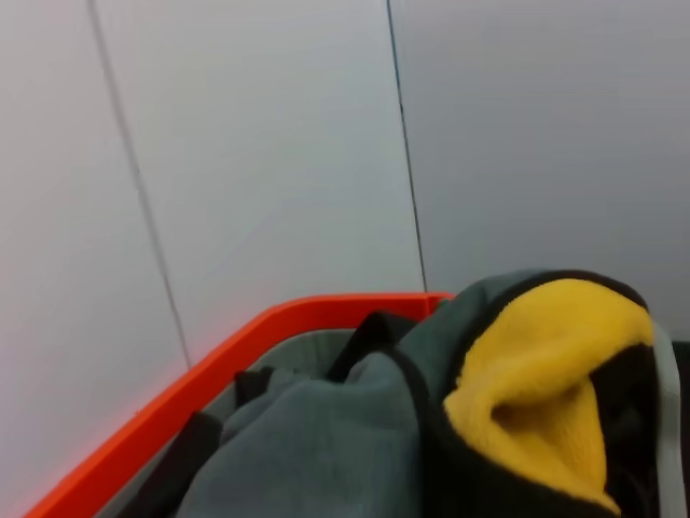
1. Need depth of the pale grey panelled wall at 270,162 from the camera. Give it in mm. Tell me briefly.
Along the camera's viewing axis, the pale grey panelled wall at 270,162 is 458 mm out.
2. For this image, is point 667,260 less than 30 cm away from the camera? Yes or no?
no
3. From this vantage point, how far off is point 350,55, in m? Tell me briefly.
From where the picture was taken, point 350,55 is about 0.536 m away.
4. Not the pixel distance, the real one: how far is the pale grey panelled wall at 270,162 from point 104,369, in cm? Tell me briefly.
The distance of the pale grey panelled wall at 270,162 from point 104,369 is about 18.9 cm.
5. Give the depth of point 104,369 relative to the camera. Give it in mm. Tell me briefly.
From where the picture was taken, point 104,369 is about 335 mm away.
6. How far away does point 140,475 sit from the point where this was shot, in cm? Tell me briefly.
Along the camera's viewing axis, point 140,475 is 32.6 cm out.
